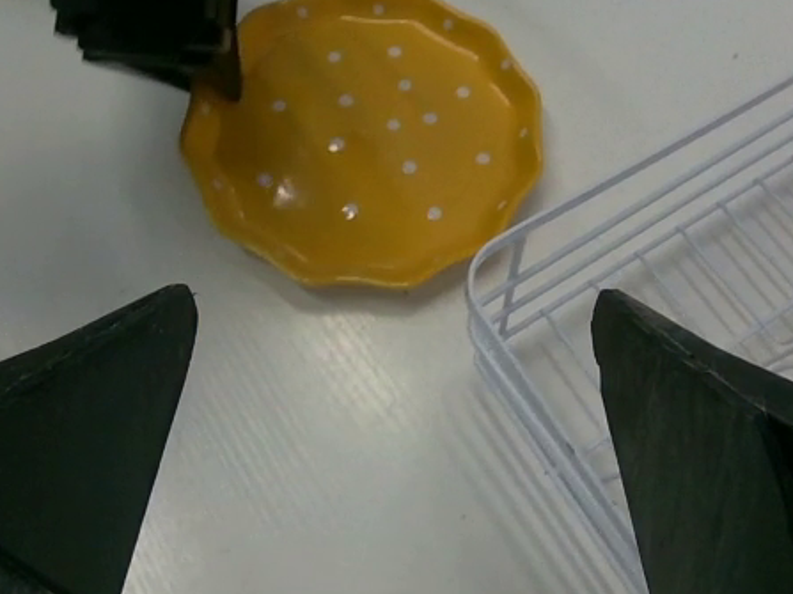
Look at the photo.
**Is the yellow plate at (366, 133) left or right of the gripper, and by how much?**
It comes to 24 mm left.

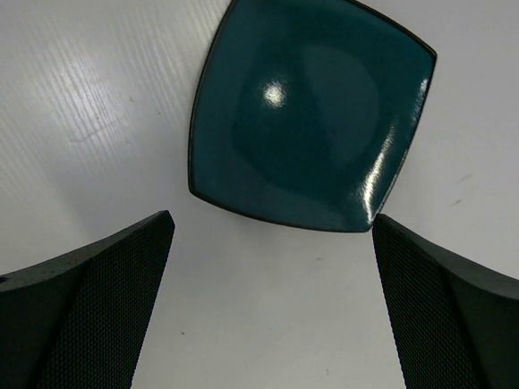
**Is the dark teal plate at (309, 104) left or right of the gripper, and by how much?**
It comes to 23 mm right.

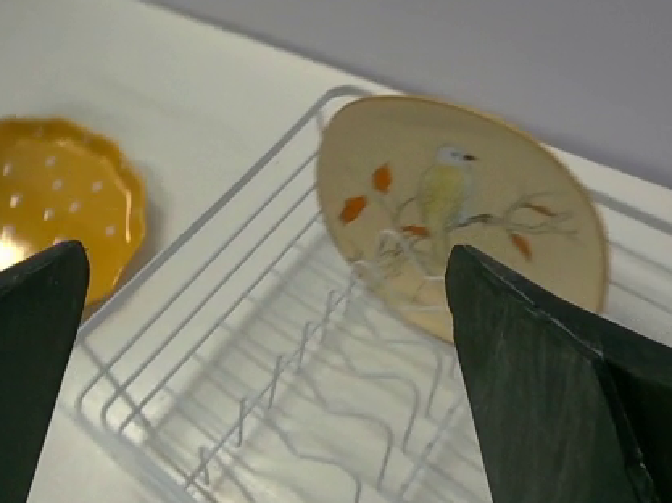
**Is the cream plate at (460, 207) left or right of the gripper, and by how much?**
It comes to 113 mm right.

